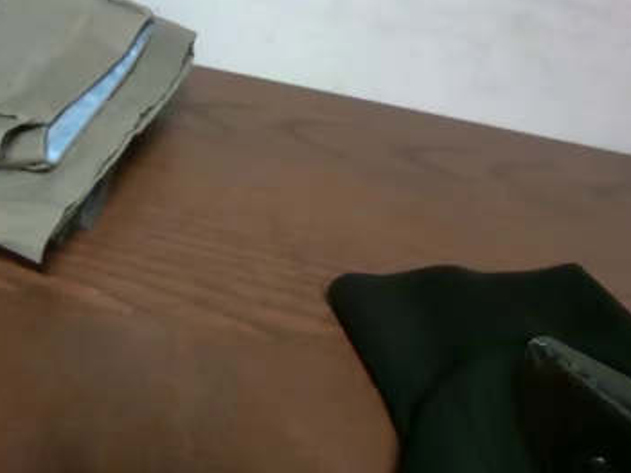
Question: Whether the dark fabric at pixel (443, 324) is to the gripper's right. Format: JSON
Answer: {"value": true}

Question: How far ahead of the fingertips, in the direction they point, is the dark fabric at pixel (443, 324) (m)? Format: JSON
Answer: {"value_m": 0.20}

